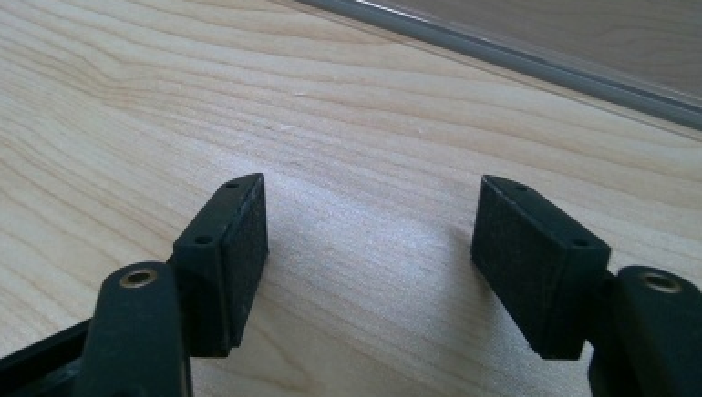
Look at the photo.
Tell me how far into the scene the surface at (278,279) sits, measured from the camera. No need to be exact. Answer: Roughly 4 inches.
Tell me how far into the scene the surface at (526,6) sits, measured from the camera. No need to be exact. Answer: Roughly 6 inches.
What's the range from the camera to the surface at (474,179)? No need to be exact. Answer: Roughly 5 inches.
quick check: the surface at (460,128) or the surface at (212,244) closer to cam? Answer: The surface at (212,244).
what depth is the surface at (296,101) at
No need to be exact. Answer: Roughly 5 inches.
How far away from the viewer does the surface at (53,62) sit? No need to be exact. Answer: Roughly 5 inches.
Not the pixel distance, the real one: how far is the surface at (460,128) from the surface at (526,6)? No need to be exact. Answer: Roughly 3 inches.
